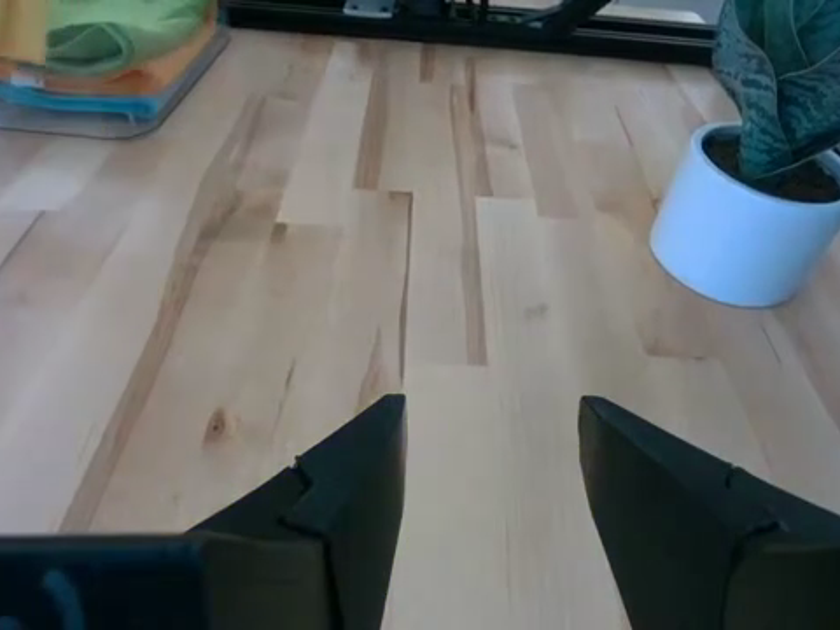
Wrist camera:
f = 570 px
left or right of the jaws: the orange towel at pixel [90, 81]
left

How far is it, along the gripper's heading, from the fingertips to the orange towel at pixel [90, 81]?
about 345 mm

